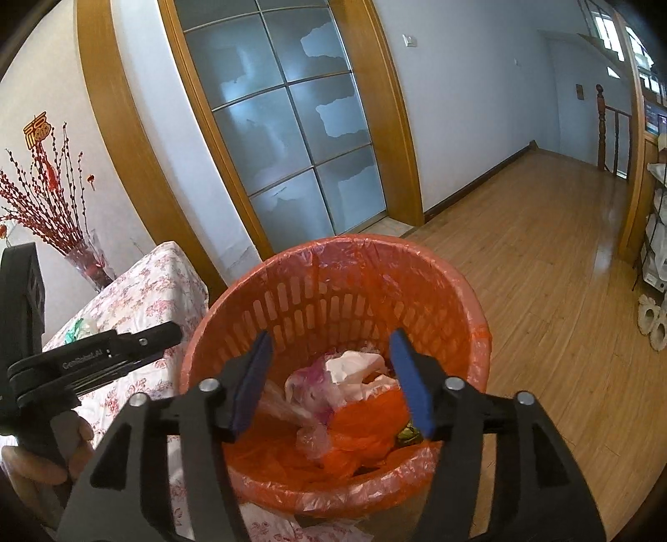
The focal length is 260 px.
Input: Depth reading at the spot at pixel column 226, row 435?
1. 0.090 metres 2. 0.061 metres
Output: 2
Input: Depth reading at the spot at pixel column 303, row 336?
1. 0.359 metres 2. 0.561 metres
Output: 1
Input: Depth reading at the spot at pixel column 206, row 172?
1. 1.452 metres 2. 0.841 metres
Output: 2
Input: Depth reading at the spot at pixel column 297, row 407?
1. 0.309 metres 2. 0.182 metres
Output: 1
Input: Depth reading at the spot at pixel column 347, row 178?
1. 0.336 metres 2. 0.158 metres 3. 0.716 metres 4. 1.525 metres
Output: 4
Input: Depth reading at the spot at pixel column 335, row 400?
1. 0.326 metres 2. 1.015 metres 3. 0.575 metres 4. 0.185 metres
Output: 1
